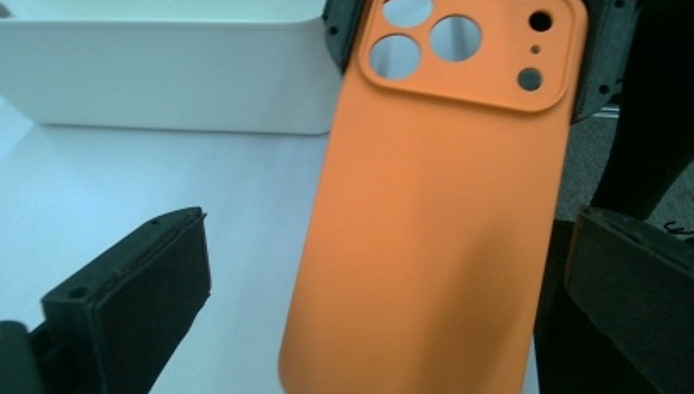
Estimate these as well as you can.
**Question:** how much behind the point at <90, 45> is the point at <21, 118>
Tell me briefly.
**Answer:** Measured from the camera, the point at <21, 118> sits behind the point at <90, 45> by 0.090 m.

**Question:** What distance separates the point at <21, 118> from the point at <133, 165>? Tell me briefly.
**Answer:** The estimated distance from the point at <133, 165> to the point at <21, 118> is 0.135 m.

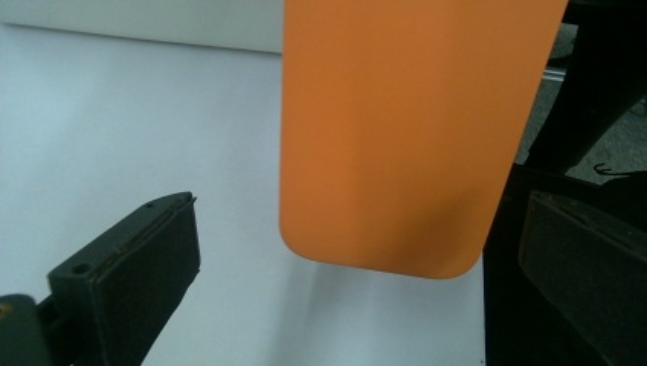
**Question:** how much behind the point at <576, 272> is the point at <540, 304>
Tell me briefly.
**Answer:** Measured from the camera, the point at <540, 304> sits behind the point at <576, 272> by 0.134 m.

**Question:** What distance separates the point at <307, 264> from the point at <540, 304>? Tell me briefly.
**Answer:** The estimated distance from the point at <540, 304> to the point at <307, 264> is 0.148 m.

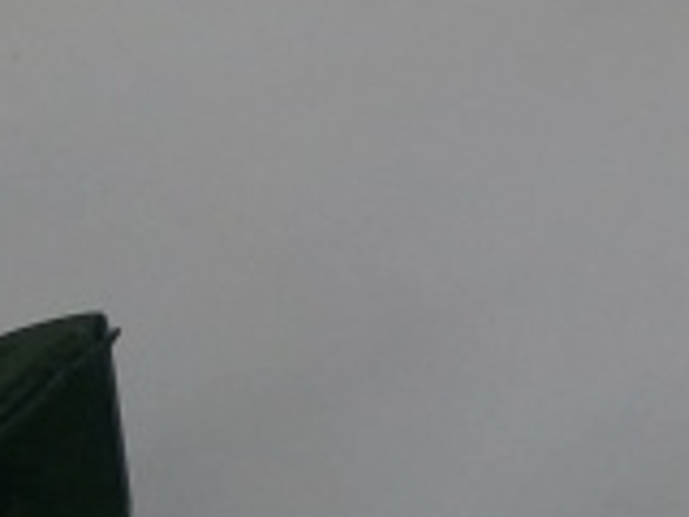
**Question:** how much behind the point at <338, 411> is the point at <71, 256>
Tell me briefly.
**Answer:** Measured from the camera, the point at <71, 256> sits behind the point at <338, 411> by 0.045 m.

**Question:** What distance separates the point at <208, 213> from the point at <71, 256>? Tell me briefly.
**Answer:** The estimated distance from the point at <71, 256> to the point at <208, 213> is 0.037 m.

